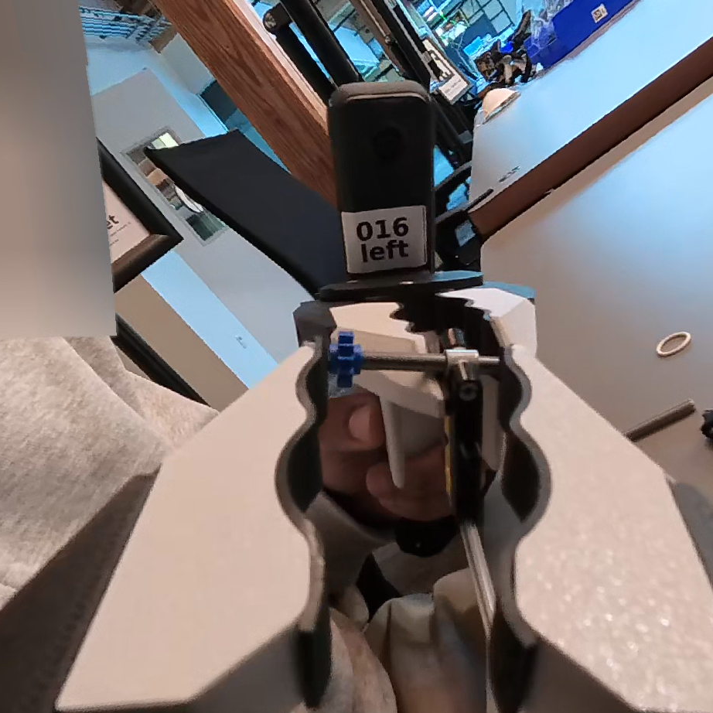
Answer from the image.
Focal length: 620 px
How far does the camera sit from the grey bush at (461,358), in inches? 6.1 inches
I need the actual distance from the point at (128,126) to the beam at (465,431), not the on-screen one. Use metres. 4.935 metres
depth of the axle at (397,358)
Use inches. 6.2 inches
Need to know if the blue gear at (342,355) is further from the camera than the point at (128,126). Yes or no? no
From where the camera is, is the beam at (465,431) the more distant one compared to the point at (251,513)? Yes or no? yes
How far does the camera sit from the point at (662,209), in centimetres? 43.8 centimetres
